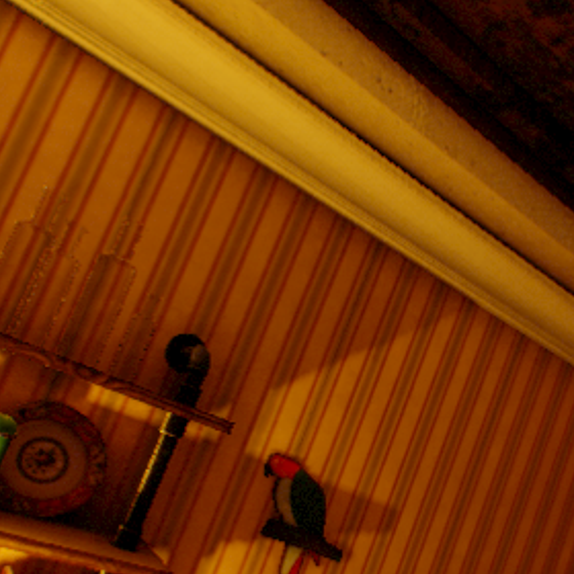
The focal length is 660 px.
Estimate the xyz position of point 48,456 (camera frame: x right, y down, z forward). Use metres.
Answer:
(-0.66, 0.49, 1.94)

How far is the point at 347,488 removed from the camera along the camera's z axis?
7.66ft

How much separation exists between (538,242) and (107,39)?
1547 mm

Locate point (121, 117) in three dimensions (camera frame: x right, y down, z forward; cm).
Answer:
(-45, -46, 215)

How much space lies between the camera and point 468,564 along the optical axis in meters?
2.53

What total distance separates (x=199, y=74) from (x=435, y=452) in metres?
1.55

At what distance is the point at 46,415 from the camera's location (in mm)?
1968

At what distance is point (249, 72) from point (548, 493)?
6.84ft

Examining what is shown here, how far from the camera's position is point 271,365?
226 centimetres

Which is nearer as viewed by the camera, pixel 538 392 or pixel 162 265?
pixel 162 265

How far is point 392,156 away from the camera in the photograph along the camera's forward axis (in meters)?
2.36

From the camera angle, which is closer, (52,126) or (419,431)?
(52,126)

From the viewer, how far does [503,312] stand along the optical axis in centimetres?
264

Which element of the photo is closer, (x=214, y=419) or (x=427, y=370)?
(x=214, y=419)

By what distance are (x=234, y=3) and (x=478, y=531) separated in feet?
6.83

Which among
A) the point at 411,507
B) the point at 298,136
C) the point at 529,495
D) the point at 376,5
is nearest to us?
the point at 376,5

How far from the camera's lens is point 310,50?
2.03m

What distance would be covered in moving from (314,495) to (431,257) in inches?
39.1

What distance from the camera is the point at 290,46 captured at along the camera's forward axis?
6.75 feet

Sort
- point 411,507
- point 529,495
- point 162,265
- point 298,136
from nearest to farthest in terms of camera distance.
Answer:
point 162,265
point 298,136
point 411,507
point 529,495

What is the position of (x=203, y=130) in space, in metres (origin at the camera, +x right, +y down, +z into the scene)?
(-0.23, -0.46, 2.24)

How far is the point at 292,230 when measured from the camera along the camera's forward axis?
233 cm

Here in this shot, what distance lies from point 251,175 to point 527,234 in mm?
1022
